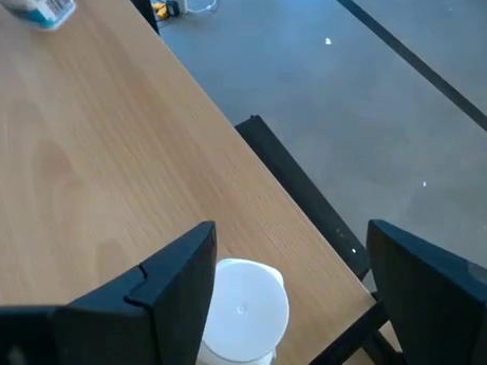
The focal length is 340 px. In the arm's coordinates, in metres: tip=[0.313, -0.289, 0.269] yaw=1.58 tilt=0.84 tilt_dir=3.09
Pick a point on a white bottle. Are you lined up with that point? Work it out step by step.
White bottle: pixel (40, 4)
Where the gripper would land if lowered straight down: (280, 265)
Error right in the picture ≈ -0.190 m
Error up in the picture ≈ 0.219 m
Picture right, in the arm's axes = (cos(yaw), sin(yaw)) = (cos(1.58), sin(1.58)) = (-0.009, 1.000)
Picture up, in the arm's axes = (-sin(yaw), cos(yaw)) = (-1.000, -0.009)
Move = error right * picture right + error up * picture up = -0.190 * (-0.009, 1.000) + 0.219 * (-1.000, -0.009) = (-0.217, -0.192) m
New position = tip + move = (0.313, -0.289) + (-0.217, -0.192) = (0.096, -0.481) m
Length of the move = sqrt((-0.217)^2 + (-0.192)^2) = 0.290 m
Lined up (within 0.02 m)? 0.290 >= 0.02, so no
